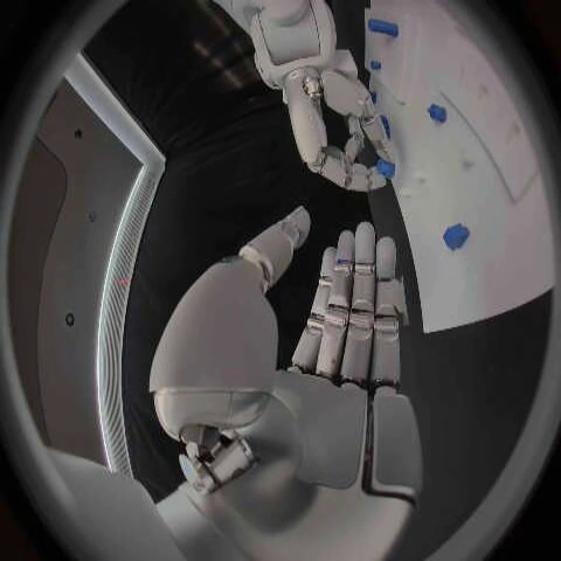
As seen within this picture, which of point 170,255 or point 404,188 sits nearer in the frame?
point 404,188

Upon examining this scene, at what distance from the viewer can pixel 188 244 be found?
899mm

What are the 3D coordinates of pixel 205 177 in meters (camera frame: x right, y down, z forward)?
(-0.578, -0.615, 1.013)

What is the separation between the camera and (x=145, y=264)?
3.329 ft

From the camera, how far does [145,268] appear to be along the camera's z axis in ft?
3.294

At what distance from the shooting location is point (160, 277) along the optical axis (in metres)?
0.913

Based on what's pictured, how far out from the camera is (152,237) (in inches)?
42.16

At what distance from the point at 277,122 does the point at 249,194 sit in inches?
21.63

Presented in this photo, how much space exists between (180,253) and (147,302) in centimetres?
40.3

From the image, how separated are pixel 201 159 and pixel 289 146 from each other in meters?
0.770

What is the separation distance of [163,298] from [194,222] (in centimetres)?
44.7

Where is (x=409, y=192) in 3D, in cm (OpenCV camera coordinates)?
(18.5, -10.4, 17.7)

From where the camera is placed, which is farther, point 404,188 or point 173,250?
point 173,250

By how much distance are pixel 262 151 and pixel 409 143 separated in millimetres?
965

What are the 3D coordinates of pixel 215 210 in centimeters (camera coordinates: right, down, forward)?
(-41.2, -34.1, 89.5)

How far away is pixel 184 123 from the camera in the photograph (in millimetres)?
1062

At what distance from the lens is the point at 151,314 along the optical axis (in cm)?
86.0

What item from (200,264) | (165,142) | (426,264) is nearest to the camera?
(426,264)

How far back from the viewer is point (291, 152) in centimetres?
83.6

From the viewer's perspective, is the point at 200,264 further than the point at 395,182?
Yes

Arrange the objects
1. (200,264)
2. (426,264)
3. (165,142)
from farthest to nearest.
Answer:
(165,142)
(200,264)
(426,264)

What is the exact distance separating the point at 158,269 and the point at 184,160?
34.96 inches

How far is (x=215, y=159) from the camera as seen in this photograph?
1026 millimetres
